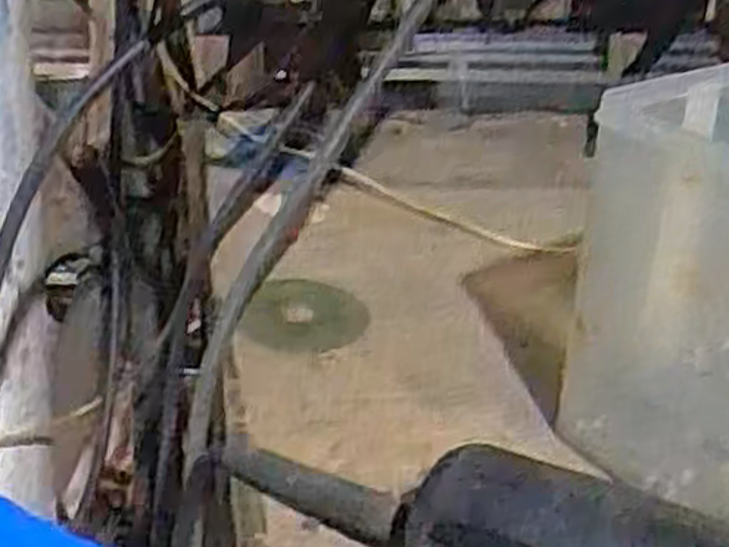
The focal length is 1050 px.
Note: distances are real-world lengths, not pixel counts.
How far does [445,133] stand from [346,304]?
0.900ft

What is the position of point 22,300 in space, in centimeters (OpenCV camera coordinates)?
(-27.0, 2.1, 81.6)

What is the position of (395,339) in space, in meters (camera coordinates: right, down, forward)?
(0.015, 0.033, 0.529)

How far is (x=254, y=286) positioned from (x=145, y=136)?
0.363 meters

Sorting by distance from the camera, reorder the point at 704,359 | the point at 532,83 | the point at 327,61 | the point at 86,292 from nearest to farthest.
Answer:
the point at 704,359, the point at 327,61, the point at 532,83, the point at 86,292

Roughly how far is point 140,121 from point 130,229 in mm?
156

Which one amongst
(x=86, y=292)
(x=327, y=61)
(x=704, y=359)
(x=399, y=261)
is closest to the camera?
(x=704, y=359)

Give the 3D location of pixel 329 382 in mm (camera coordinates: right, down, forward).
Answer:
(-17, 51, 492)

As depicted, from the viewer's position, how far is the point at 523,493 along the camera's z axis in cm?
34.3

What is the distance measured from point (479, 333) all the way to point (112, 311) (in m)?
0.608

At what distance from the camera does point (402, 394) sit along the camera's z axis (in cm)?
48.9

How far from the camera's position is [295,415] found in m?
0.465

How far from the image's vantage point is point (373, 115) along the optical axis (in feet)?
2.662

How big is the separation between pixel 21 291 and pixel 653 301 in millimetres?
537

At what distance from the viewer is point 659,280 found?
0.435 m

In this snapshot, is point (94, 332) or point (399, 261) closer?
point (399, 261)

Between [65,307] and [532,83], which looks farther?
[65,307]

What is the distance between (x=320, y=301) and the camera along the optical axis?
1.805ft

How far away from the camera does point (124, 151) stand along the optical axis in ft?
2.904

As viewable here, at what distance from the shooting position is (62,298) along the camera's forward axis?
42.72 inches

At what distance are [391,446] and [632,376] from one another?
0.107 m

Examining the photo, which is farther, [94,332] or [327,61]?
[94,332]

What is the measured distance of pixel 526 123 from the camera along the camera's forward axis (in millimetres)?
817
